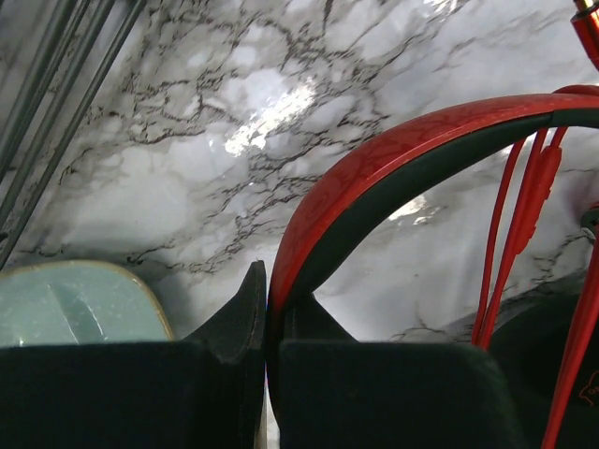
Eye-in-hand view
What's the depth of the spot at 430,231 in this frame?
A: 18.4 cm
B: 29.6 cm
A
Now find how far the spot at 546,374 is from the spot at 242,116.
A: 10.8 cm
B: 6.8 cm
C: 27.7 cm
D: 17.3 cm
D
Between the spot at 34,30 and the spot at 471,67, how far is it?
A: 9.8 cm
B: 19.7 cm
B
how far away is the spot at 546,374 from the camera in this shot
A: 15.0 cm
B: 29.1 cm
A
Guess how far the spot at 242,116 is from the lens.
A: 17.3 cm
B: 11.1 cm
A
Tell me the distance from the viewpoint to the spot at 34,30.
A: 62.2 cm
B: 8.6 cm
C: 16.7 cm
D: 32.2 cm
C
From where this photo was taken, how far away is the spot at 471,67?
A: 15.5 cm
B: 54.1 cm
C: 29.0 cm
A
